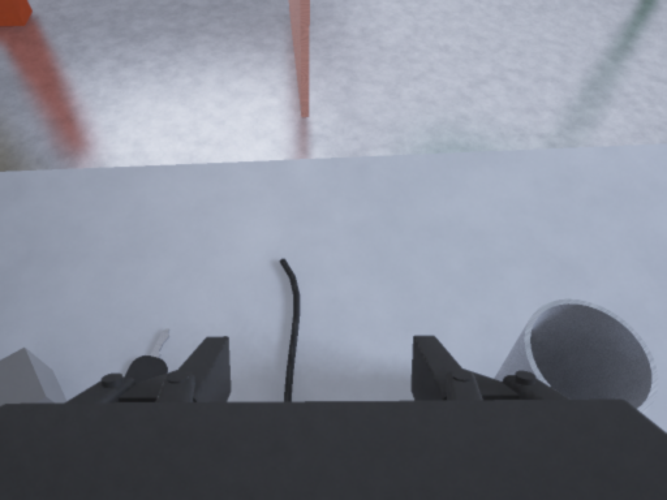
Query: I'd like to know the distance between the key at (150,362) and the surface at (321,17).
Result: 88.4 in
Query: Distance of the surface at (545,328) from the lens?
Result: 10.6 in
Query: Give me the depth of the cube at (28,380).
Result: 10.9 in
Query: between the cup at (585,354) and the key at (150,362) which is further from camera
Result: the key
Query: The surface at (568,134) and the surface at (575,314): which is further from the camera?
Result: the surface at (568,134)
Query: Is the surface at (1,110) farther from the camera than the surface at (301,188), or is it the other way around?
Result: the surface at (1,110)
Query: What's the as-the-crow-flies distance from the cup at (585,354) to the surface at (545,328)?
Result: 1.2 in
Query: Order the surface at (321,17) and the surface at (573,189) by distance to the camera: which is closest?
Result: the surface at (573,189)
